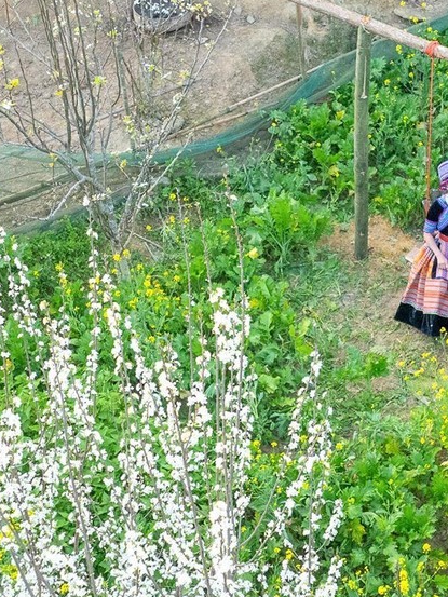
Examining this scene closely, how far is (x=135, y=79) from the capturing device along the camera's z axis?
7982 millimetres

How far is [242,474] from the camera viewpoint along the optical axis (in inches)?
159

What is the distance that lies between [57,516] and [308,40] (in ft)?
17.7

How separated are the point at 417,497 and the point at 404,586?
2.75 ft

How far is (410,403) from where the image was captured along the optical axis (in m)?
5.56

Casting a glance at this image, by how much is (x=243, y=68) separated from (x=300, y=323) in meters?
3.43

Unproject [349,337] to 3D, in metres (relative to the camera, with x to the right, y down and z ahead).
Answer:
(0.79, 0.24, 6.08)

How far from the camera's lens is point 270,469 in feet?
16.1

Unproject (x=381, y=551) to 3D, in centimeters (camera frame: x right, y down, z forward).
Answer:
(76, 122, 466)

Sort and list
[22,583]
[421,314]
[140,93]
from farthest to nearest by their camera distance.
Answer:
1. [140,93]
2. [421,314]
3. [22,583]

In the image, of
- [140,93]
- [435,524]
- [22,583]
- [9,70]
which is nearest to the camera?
[22,583]

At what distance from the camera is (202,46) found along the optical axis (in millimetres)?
8852

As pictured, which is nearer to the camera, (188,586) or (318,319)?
(188,586)

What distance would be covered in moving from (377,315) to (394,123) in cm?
187

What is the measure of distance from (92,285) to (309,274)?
7.62ft

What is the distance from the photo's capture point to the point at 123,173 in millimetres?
6785

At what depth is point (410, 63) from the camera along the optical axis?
7953 millimetres

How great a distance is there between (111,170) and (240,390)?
12.0 feet

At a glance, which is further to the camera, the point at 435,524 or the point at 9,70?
the point at 9,70

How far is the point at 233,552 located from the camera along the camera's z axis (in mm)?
3219

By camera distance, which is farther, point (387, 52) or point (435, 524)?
point (387, 52)

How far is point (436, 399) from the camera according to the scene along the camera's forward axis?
5.46 meters

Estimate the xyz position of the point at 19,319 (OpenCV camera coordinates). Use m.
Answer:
(-1.29, 0.13, 6.11)
